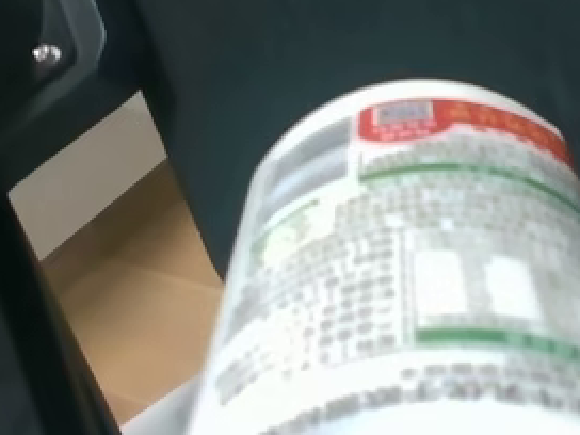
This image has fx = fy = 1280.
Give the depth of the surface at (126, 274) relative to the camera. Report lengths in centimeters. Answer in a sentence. The surface at (126, 274) has a depth from the camera of 155.1 centimeters.
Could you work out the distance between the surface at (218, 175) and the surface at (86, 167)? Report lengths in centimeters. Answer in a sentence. The vector from the surface at (218, 175) to the surface at (86, 167) has a length of 101.9 centimeters.
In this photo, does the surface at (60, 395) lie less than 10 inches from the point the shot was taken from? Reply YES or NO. NO
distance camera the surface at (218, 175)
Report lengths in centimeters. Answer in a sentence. The distance from the camera to the surface at (218, 175) is 49.7 centimeters.
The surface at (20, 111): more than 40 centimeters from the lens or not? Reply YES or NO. YES
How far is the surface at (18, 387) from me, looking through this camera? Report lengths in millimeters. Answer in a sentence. Looking through the camera, the surface at (18, 387) is about 521 millimeters away.
